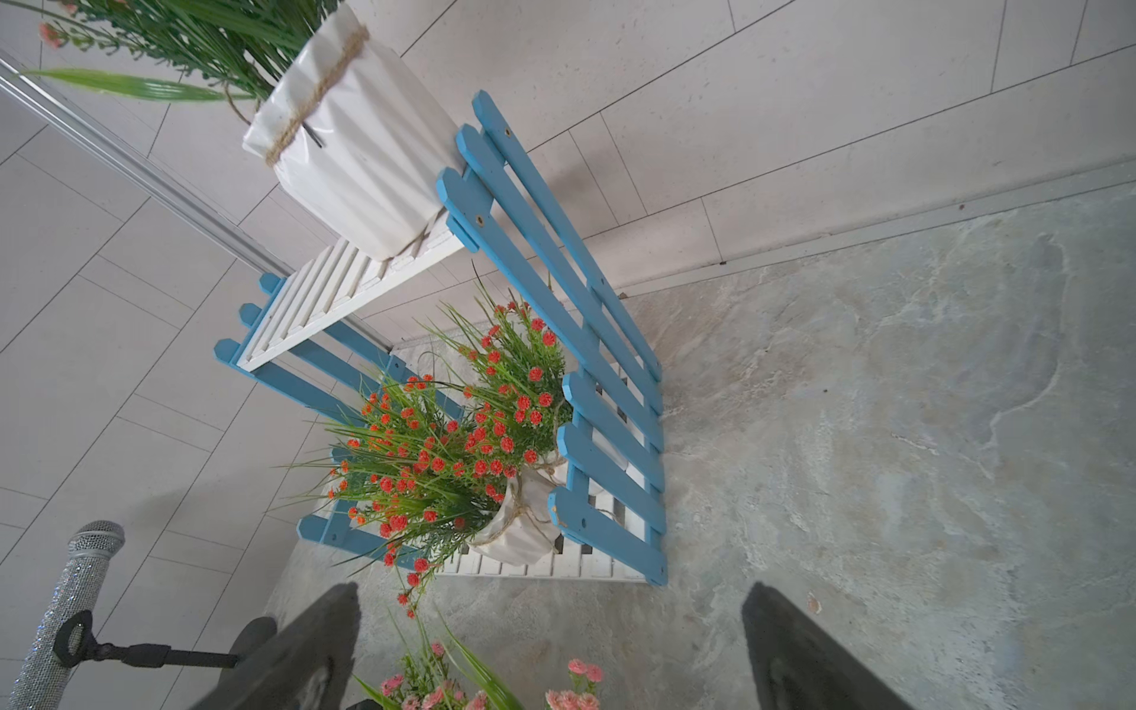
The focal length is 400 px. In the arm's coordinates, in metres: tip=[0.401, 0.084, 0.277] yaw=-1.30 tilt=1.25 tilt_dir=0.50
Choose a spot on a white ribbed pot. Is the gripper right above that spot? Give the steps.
White ribbed pot: pixel (361, 173)
Going straight down, the gripper lands at: (774, 695)
Error right in the image ≈ -0.073 m
Error up in the image ≈ 0.177 m
Image right, in the arm's axes = (cos(yaw), sin(yaw)) = (cos(-1.30), sin(-1.30)) = (0.267, -0.964)
Image up, in the arm's axes = (-sin(yaw), cos(yaw)) = (0.964, 0.267)
Move = error right × image right + error up × image up = -0.073 × (0.267, -0.964) + 0.177 × (0.964, 0.267) = (0.151, 0.118) m
New position = tip + move = (0.401, 0.084) + (0.151, 0.118) = (0.552, 0.202) m
Distance to move = √(0.151² + 0.118²) = 0.192 m
Lined up (within 0.02 m)? 0.192 ≥ 0.02, so no
